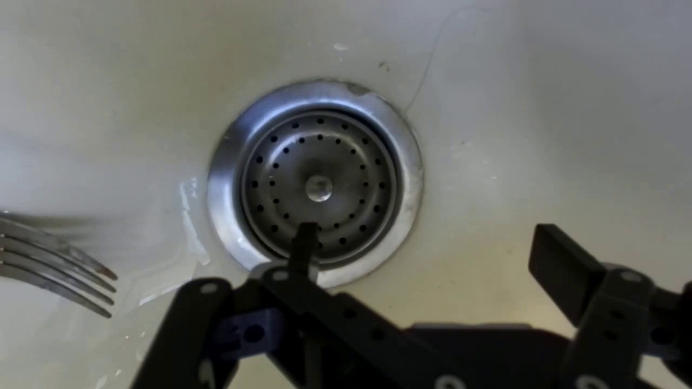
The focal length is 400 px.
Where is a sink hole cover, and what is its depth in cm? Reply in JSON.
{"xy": [315, 162], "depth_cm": 20.0}
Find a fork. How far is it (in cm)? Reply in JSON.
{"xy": [44, 262], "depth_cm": 16.4}
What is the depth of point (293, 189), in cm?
20.2
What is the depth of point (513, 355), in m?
0.087
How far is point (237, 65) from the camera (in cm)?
17.1
